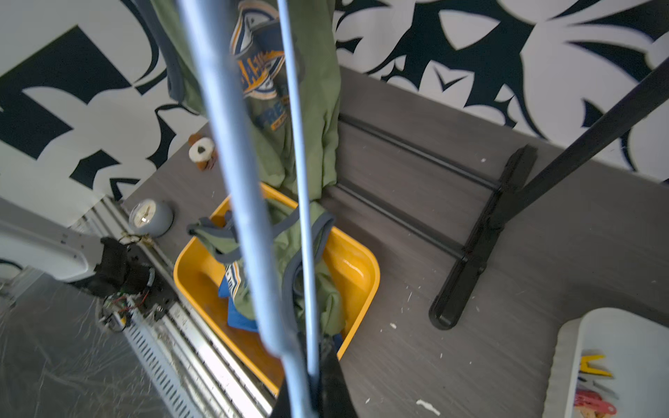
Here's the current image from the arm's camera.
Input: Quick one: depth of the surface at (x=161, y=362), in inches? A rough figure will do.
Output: Depth: 18 in.
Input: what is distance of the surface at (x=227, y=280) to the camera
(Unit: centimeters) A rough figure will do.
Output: Somewhere near 42 cm.
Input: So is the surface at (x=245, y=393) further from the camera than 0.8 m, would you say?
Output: no
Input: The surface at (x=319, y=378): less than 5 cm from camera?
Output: no
